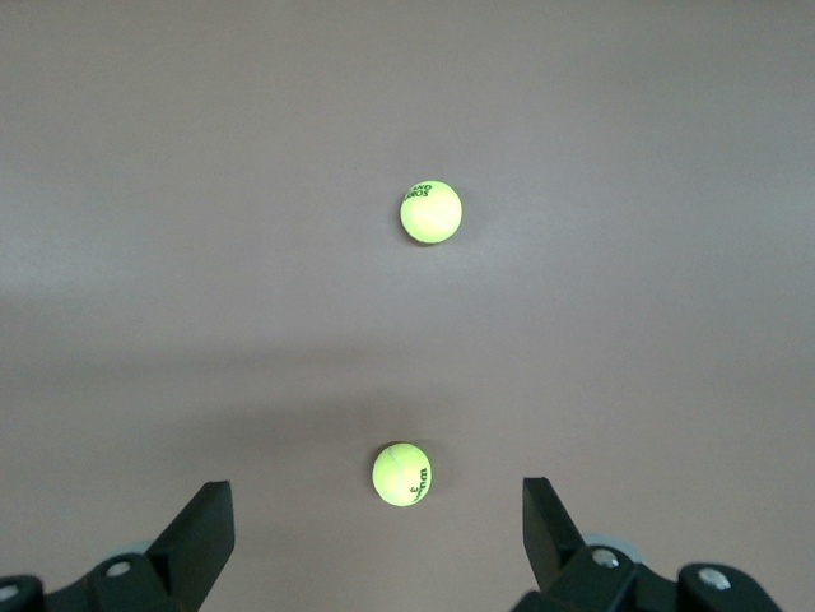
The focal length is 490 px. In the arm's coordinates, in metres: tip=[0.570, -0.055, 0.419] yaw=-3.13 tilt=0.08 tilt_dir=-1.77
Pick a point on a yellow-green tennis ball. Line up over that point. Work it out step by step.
Yellow-green tennis ball: at (431, 204)
Spot straight below the gripper: (392, 347)
Gap right in the image ~ 0.043 m
Gap up in the image ~ 0.156 m
Image right, in the arm's axes = (cos(yaw), sin(yaw)) = (cos(-3.13), sin(-3.13)) = (-1.000, -0.012)
Image up, in the arm's axes = (-sin(yaw), cos(yaw)) = (0.012, -1.000)
Move = gap right * image right + gap up * image up = 0.043 * (-1.000, -0.012) + 0.156 * (0.012, -1.000) = (-0.041, -0.157) m
Goal = tip + move = (0.570, -0.055) + (-0.041, -0.157) = (0.529, -0.212) m
Length of the move = sqrt((-0.041)**2 + (-0.157)**2) = 0.162 m
Lined up before moving (within 0.02 m)? 0.162 >= 0.02, so no
